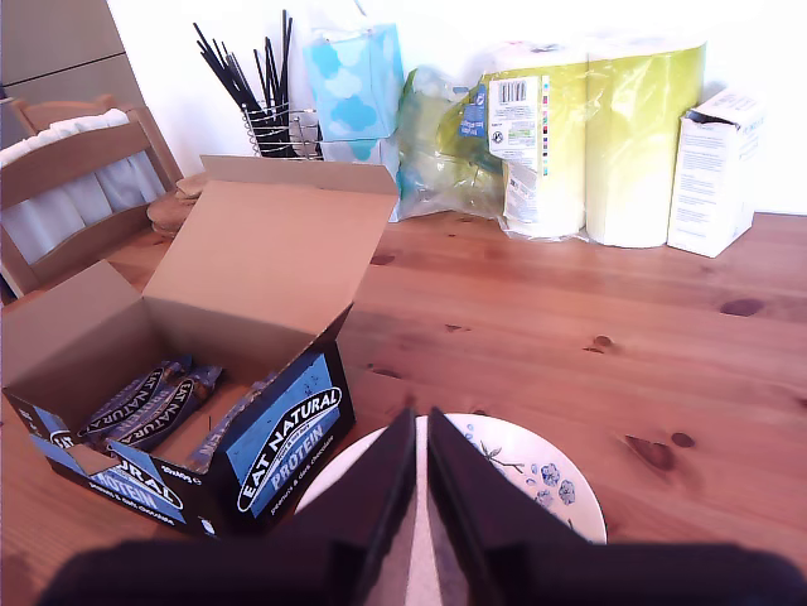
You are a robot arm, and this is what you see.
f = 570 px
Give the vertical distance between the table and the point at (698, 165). Its height is 10.0 centimeters.
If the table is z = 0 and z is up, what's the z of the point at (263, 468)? Its height is 5.4 centimeters.
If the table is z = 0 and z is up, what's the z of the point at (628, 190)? Its height is 6.9 centimeters.
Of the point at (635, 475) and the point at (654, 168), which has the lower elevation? The point at (635, 475) is lower.
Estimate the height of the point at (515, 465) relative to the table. It's 2.0 centimeters up.
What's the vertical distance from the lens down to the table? It's 33.6 centimeters up.
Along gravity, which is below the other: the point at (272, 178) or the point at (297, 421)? It's the point at (297, 421).
